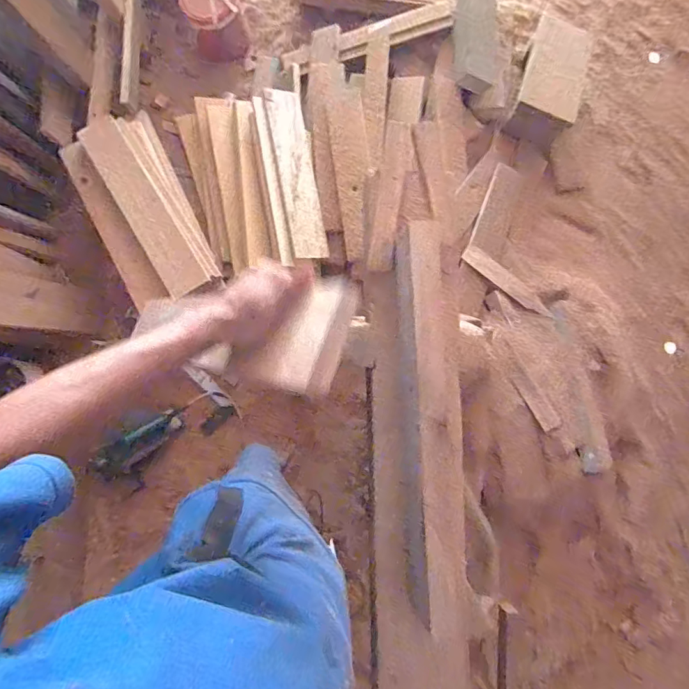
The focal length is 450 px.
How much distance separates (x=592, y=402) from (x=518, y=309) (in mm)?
371

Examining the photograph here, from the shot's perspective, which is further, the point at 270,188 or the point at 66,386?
the point at 270,188

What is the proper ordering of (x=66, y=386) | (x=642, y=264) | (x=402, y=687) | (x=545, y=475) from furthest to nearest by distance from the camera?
(x=642, y=264)
(x=545, y=475)
(x=402, y=687)
(x=66, y=386)

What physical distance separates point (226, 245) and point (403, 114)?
2.422 ft

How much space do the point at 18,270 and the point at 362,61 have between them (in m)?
1.21

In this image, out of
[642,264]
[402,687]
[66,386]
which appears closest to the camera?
[66,386]

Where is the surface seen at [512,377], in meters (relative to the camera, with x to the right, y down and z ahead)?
(0.522, 0.102, 1.392)

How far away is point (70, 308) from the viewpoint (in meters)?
1.33

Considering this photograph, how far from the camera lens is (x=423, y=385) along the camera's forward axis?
0.60 meters

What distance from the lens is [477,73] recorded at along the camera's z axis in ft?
4.95

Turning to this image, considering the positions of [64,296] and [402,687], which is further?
[64,296]

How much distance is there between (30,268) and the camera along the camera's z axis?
4.114 ft

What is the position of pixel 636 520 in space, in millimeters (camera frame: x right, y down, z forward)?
(966, 583, 1486)

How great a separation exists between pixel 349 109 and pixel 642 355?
1308mm

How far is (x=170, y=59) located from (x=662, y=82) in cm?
190.3

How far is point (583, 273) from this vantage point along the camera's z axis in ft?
4.99

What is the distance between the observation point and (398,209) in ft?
2.31

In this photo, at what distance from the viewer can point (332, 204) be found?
1370 millimetres

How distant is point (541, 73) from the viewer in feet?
4.83

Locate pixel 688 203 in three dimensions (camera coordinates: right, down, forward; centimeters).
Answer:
(131.6, -54.0, 171.9)

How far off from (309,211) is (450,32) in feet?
2.80

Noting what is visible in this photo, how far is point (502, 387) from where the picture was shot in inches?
53.57

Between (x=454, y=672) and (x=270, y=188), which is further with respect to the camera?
(x=270, y=188)
